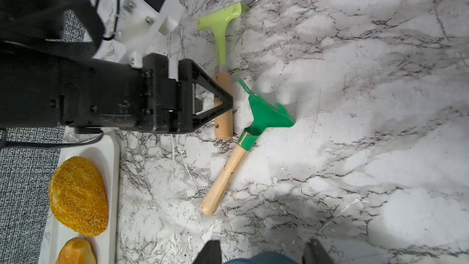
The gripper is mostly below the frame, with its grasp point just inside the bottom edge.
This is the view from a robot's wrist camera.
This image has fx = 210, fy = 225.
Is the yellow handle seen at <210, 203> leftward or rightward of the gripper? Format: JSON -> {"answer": "left"}
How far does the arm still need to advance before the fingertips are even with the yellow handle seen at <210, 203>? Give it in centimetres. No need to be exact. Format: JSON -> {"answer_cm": 13}
